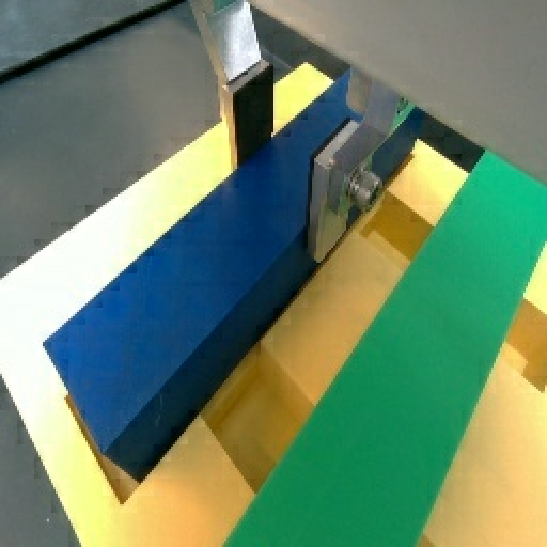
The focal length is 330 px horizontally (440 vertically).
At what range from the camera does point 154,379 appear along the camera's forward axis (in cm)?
10.0

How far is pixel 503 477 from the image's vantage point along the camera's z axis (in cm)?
12.0

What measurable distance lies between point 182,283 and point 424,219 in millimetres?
134

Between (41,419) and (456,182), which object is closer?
(41,419)

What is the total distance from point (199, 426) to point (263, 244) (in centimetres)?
5.6

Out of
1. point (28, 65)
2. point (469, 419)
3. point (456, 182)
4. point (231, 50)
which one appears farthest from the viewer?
point (28, 65)

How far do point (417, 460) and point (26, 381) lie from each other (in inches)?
5.51

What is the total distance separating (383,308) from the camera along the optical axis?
0.393 ft

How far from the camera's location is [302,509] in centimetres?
8.9

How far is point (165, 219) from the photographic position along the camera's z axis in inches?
6.61

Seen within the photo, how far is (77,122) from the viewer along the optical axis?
0.284 metres

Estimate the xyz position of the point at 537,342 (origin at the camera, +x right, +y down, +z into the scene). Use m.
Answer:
(0.133, 0.026, 0.163)

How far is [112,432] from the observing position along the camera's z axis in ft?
0.306

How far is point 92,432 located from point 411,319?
0.105m

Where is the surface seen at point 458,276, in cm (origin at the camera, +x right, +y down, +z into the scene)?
(7.4, 0.1, 12.8)

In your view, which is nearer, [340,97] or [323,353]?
[323,353]

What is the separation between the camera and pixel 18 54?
30.7 centimetres

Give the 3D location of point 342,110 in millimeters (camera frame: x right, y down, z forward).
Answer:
(37, -60, 164)

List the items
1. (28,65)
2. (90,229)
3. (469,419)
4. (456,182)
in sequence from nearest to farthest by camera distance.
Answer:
(469,419) → (90,229) → (456,182) → (28,65)

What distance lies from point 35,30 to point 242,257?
13.04 inches

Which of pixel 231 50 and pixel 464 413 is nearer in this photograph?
pixel 464 413

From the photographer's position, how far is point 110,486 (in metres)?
0.113
